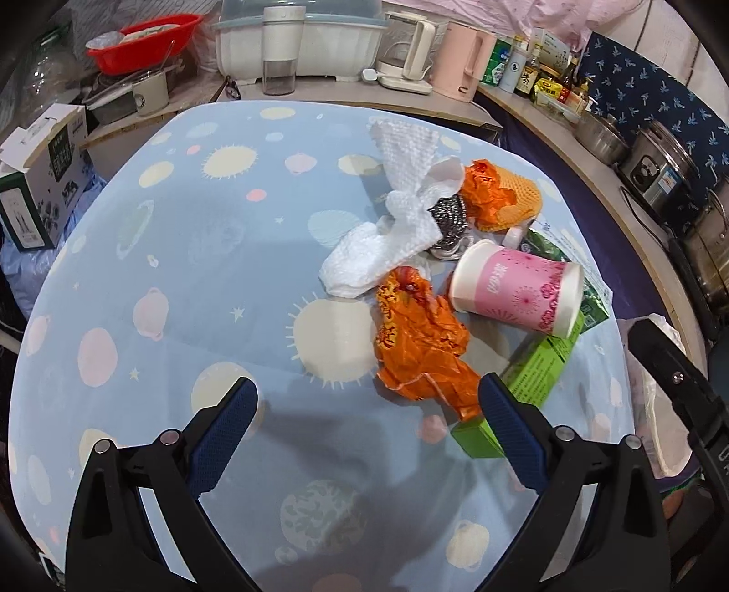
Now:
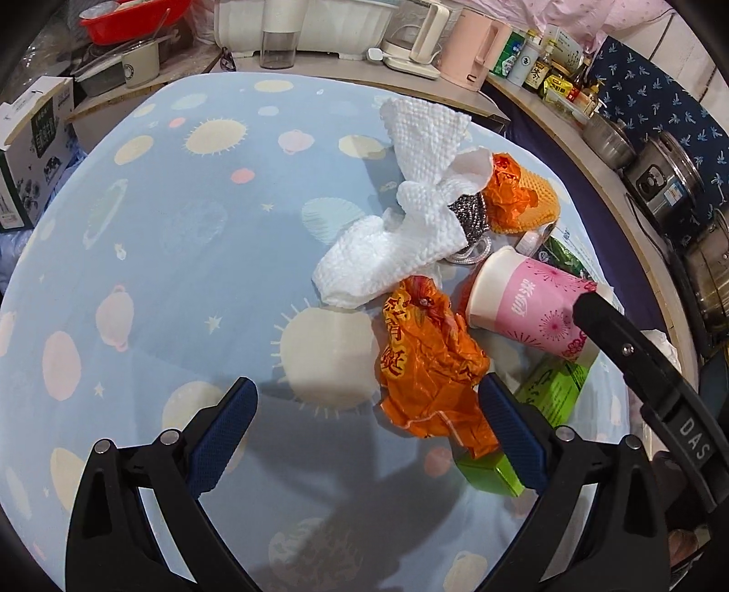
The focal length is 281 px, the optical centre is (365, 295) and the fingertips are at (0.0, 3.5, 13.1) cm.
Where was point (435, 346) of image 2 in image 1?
[419, 320]
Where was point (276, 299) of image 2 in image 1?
[288, 292]
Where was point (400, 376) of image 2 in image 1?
[392, 347]
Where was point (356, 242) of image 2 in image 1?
[354, 244]
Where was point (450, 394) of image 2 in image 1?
[434, 359]
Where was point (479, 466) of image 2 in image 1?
[467, 428]
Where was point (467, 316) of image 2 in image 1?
[450, 299]
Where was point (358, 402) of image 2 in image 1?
[359, 375]
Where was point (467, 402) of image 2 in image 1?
[449, 366]
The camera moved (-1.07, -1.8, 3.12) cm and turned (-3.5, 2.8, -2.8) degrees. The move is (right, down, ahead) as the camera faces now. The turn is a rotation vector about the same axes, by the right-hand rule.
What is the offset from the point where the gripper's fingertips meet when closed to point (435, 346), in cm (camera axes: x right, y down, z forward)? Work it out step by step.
Same point in image 1: (419, 320)
Lens distortion: small
Without the rotation = (419, 320) rotated by (3.5, -2.8, 2.8) degrees = (404, 305)
Shift in y = 305 − 346 = -41 px
Pixels from centre = 305 − 295 = 10 px
Depth = (focal length × move down − pixels from centre × move ahead) ÷ shift = (281 × (-1.8) − 10 × 3.12) ÷ (-41) = (-505.8 − 31.2) ÷ (-41) = -537 ÷ (-41) = 13.1 cm
Right of the camera = (x − centre x) × depth ÷ focal length = (435 − 365) × 13.1 ÷ 281 = 3.3 cm
Down from the camera = (y − centre y) × depth ÷ focal length = (346 − 295) × 13.1 ÷ 281 = 2.4 cm
Offset = (right, down, depth) − fingertips = (3.3, 2.4, 13.1) − (0.0, 3.5, 13.1) = (3.3, -1.1, 0.0) cm
Would closing now pinch that exact spot? maybe
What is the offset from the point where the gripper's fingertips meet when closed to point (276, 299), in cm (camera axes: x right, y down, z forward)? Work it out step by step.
Same point in image 1: (288, 292)
Lens distortion: small
Without the rotation = (288, 292) rotated by (3.5, -2.8, 2.8) degrees = (273, 270)
Shift in y = 270 − 299 = -29 px
Pixels from centre = 270 − 295 = -25 px
Depth = (focal length × move down − pixels from centre × move ahead) ÷ shift = (281 × (-1.8) − (-25) × 3.12) ÷ (-29) = (-505.8 − (-78)) ÷ (-29) = -427.8 ÷ (-29) = 14.8 cm
Right of the camera ≈ -4.9 cm
Down from the camera ≈ 0.2 cm
Offset = (right, down, depth) − fingertips = (-4.9, 0.2, 14.8) − (0.0, 3.5, 13.1) = (-4.9, -3.3, 1.7) cm
Would closing now pinch that exact spot? no
